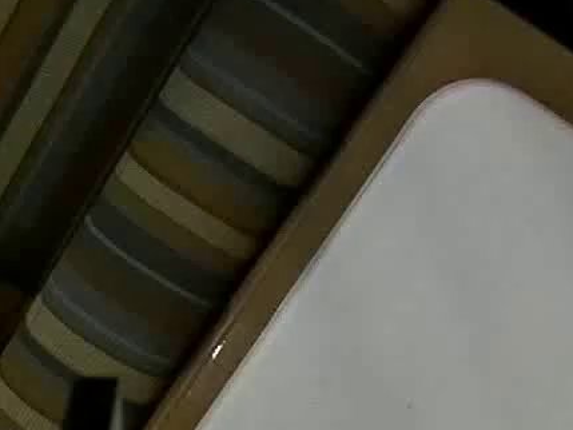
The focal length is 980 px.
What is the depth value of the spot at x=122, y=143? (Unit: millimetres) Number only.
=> 897
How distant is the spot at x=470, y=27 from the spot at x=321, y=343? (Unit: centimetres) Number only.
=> 23.1
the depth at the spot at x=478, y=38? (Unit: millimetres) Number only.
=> 660
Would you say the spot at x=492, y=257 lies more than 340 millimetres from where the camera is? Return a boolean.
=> True
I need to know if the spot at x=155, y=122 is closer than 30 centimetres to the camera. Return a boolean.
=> False
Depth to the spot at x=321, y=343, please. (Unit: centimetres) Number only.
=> 67.2
